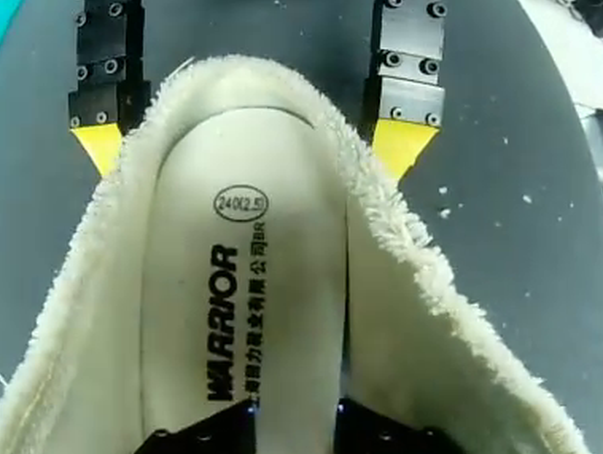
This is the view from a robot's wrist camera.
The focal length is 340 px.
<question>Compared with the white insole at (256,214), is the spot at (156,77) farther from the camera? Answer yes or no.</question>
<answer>Yes.</answer>
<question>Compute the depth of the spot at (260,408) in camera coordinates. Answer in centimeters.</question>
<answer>About 9.2cm.</answer>
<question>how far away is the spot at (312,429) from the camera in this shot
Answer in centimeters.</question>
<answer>About 9.0cm from the camera.</answer>
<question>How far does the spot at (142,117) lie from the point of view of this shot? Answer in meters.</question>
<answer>Its depth is about 0.099m.</answer>
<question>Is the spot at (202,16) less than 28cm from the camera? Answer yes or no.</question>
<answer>Yes.</answer>
